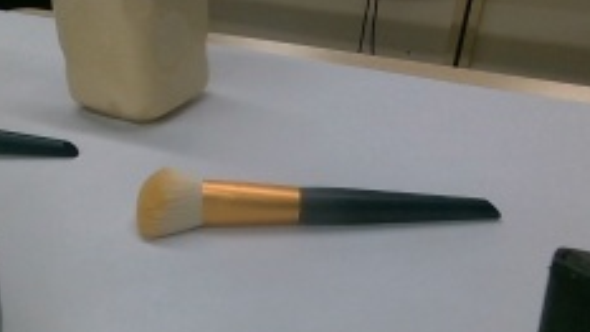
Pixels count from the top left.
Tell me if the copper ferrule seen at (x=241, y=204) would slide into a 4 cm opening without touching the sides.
Yes

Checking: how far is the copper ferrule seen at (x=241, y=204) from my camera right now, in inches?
It's roughly 10.2 in from the lens.

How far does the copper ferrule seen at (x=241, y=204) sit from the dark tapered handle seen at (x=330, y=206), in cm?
~4.2 cm

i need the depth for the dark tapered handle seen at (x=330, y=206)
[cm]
Maybe 26.0 cm.

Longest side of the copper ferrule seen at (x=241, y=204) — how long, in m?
Estimated 0.045 m.

